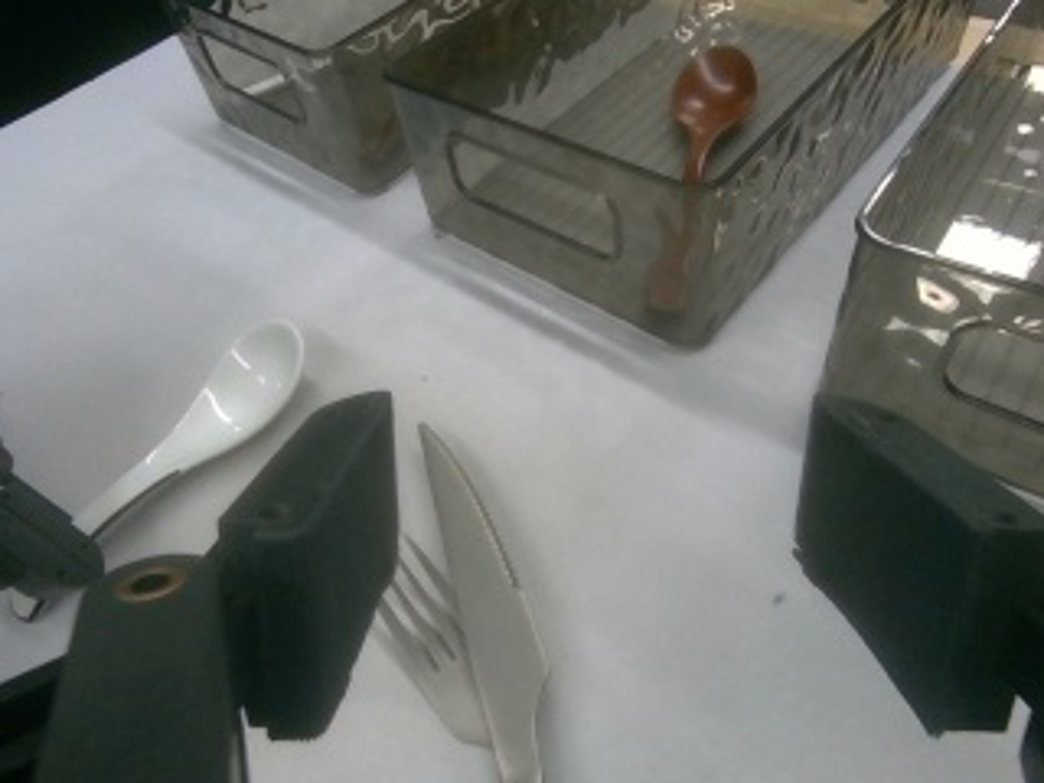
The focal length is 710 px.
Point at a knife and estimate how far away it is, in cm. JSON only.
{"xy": [504, 647], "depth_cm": 19.9}
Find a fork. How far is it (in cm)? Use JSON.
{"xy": [425, 650], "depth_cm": 21.4}
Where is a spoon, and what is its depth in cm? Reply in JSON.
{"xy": [252, 380], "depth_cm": 28.0}
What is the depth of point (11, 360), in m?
0.321
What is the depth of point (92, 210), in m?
0.387
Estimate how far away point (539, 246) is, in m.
0.288
